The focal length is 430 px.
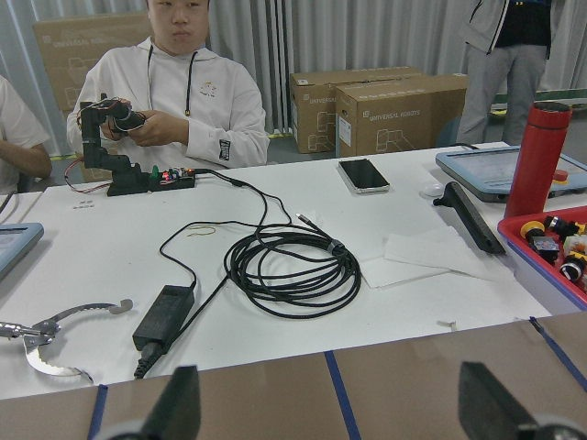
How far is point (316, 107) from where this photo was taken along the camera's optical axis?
283.5 cm

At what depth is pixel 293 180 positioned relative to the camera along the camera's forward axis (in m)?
1.001

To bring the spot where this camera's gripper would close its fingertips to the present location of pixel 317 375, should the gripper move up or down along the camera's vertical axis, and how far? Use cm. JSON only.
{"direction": "down", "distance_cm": 10.2}

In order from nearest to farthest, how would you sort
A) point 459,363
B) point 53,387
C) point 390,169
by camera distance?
point 459,363, point 53,387, point 390,169

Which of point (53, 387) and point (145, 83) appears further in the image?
point (145, 83)

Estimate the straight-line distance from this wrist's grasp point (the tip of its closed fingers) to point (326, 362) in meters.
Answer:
0.307

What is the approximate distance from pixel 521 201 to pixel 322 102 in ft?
7.180

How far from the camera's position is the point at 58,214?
90.8 centimetres

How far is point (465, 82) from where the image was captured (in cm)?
266.7

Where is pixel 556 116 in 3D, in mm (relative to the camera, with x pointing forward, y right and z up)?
(680, 417, 165)

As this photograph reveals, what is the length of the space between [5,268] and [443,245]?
743 millimetres

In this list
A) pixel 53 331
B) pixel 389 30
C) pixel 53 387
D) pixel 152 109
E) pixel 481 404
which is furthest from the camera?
pixel 389 30

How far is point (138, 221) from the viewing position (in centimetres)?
86.8

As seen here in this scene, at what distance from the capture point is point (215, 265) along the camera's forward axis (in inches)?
28.93

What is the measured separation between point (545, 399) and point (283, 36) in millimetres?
2962

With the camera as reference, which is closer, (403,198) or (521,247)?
(521,247)

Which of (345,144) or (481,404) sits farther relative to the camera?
(345,144)

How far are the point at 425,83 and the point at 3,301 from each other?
8.472 feet

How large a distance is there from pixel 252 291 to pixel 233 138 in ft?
2.268

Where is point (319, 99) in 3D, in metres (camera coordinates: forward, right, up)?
(2.806, 0.159, 0.794)

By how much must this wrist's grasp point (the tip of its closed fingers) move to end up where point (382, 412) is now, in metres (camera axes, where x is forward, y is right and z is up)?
(0.241, 0.071, -0.123)

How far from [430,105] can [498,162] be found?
1724 mm

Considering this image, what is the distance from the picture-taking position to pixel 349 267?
70.0 centimetres

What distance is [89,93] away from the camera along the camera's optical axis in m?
1.275

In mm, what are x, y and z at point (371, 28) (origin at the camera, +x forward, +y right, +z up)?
(3065, 543, 1376)

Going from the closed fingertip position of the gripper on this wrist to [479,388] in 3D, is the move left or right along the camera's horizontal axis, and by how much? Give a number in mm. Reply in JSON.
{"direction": "right", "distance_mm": 44}

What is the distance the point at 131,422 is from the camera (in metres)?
0.402
